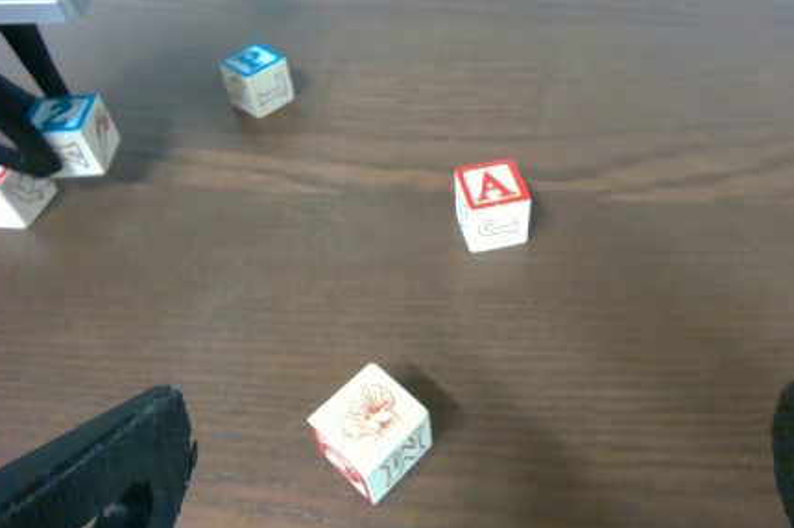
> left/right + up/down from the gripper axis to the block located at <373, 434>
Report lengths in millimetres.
Go 34 mm left and 80 mm down.
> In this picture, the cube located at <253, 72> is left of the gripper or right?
I'm going with left.
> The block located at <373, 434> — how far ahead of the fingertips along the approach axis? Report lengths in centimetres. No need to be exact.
Close to 8 cm.
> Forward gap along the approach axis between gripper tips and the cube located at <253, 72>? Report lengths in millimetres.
About 280 mm, forward only.
